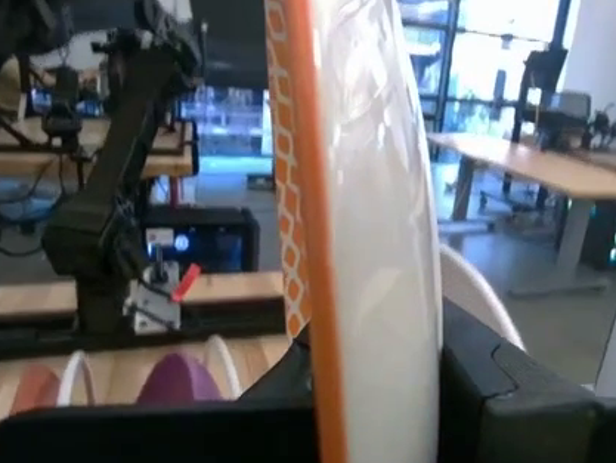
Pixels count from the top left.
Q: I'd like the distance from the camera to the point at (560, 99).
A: Approximately 3.531 metres.
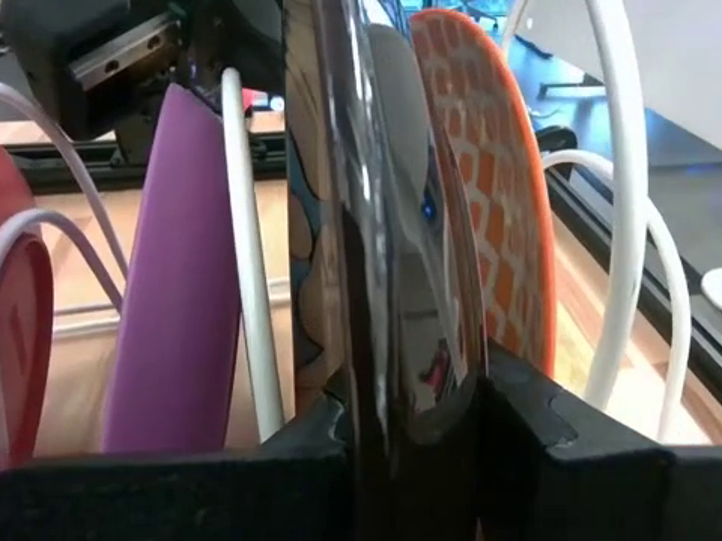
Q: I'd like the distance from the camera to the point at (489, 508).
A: Approximately 0.079 metres.
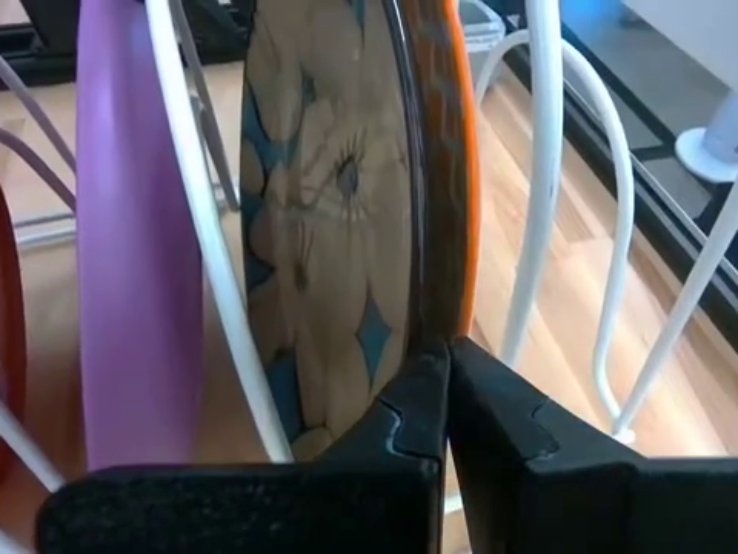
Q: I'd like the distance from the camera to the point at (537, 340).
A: Approximately 0.272 metres.
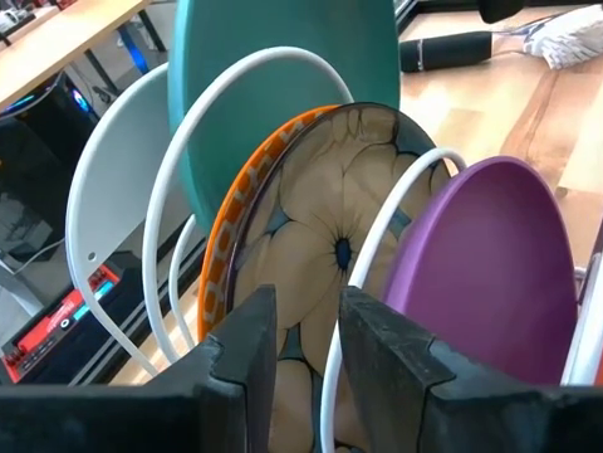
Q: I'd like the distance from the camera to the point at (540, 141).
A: Approximately 0.412 metres.
